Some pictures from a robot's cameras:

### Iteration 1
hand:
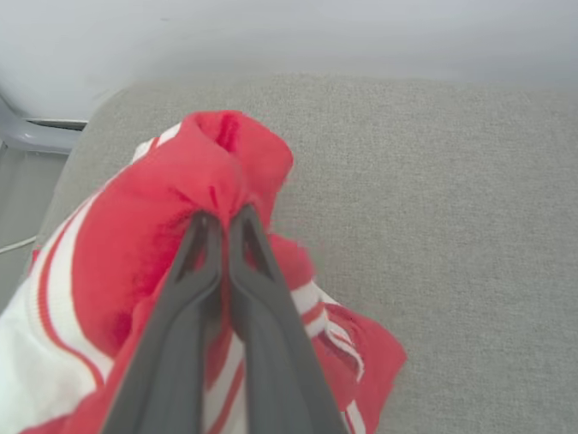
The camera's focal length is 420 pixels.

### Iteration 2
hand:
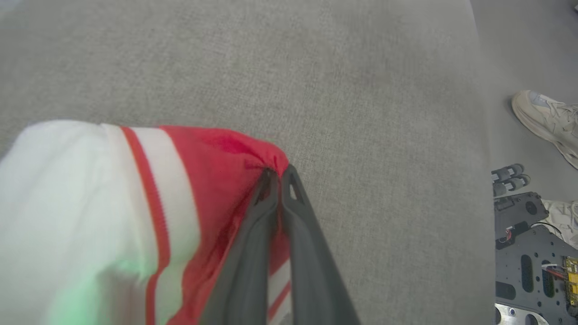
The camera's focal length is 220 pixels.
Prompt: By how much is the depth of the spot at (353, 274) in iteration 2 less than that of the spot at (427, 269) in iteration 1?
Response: 0.163m.


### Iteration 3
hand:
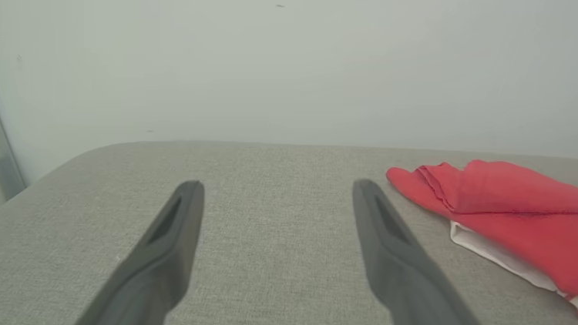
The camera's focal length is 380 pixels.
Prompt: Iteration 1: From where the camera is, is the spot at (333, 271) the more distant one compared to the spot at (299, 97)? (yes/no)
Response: No.

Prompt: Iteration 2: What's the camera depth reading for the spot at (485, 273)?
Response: About 0.148m.


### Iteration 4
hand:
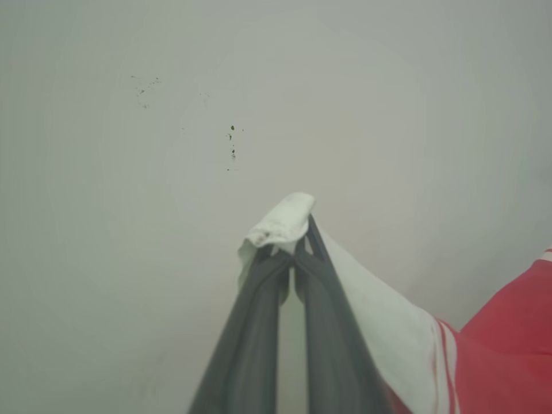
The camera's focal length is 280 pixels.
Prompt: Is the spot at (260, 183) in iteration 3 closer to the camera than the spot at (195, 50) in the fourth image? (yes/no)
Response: No.

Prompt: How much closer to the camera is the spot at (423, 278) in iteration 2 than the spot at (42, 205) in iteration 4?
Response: 0.135m.

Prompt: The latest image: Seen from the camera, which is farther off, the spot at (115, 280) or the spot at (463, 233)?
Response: The spot at (463, 233).

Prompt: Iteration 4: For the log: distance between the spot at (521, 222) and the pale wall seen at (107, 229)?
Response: About 0.627m.

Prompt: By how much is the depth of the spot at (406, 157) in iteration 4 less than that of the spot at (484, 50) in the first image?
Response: 0.141m.

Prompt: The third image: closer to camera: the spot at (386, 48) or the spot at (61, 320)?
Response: The spot at (61, 320).

